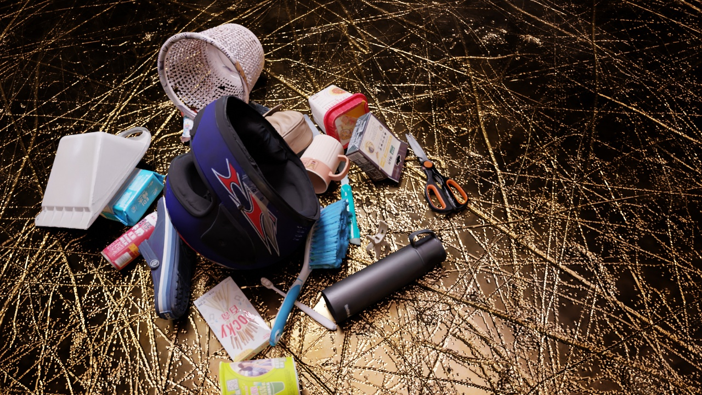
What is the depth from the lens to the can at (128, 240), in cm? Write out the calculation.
Opposite edges: (102, 255), (157, 213)
Real span across the line of sight ≈ 14.3 cm
Span in pixels = √((157 − 102)² + (255 − 213)²) = 69 px
Focal length ≈ 500 px
Depth = focal length × real span ÷ span in pixels = 500 × 14.3 ÷ 69 = 103.6 cm
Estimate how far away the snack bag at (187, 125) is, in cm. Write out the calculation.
Opposite edges: (183, 112), (182, 142)
Real span across the line of sight ≈ 7.4 cm
Span in pixels = √((183 − 182)² + (142 − 112)²) = 30 px
Depth = focal length × real span ÷ span in pixels = 500 × 7.4 ÷ 30 = 123.3 cm
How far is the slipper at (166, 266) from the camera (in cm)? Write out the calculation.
Opposite edges: (158, 200), (186, 309)
Real span across the line of sight ≈ 22.0 cm
Span in pixels = √((186 − 158)² + (309 − 200)²) = 113 px
Depth = focal length × real span ÷ span in pixels = 500 × 22.0 ÷ 113 = 97.3 cm
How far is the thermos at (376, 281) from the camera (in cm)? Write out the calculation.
Opposite edges: (329, 311), (439, 240)
Real span across the line of sight ≈ 24.8 cm
Span in pixels = √((439 − 329)² + (311 − 240)²) = 131 px
Depth = focal length × real span ÷ span in pixels = 500 × 24.8 ÷ 131 = 94.7 cm
